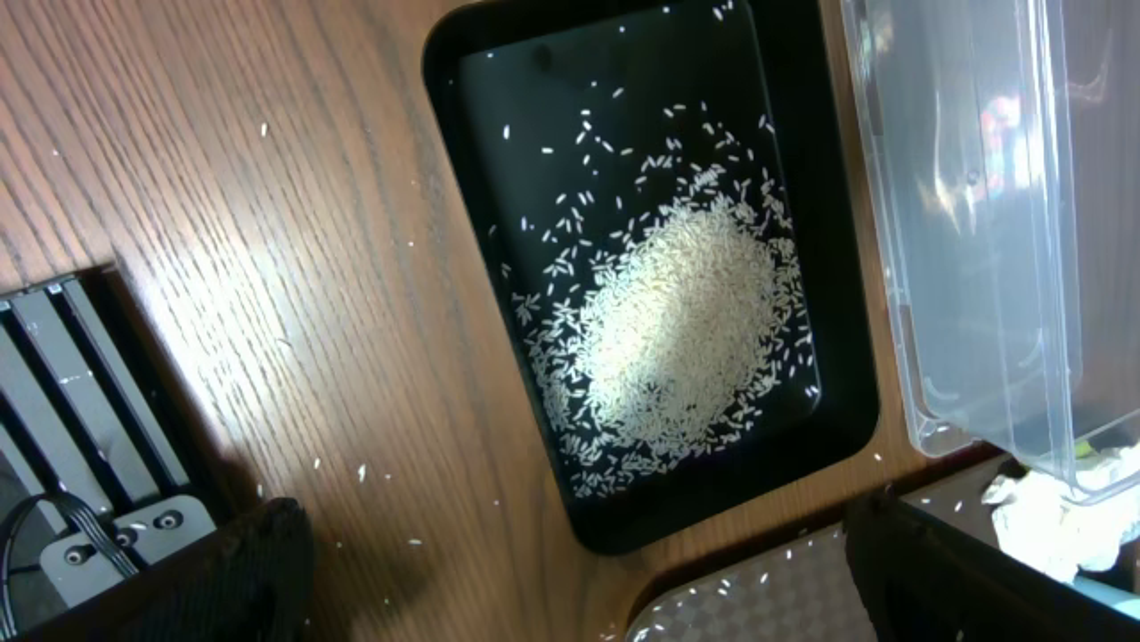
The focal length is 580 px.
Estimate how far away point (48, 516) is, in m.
0.257
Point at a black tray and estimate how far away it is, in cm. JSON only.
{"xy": [556, 47], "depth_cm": 28.1}
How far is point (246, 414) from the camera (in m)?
0.286
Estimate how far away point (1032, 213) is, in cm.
24.8
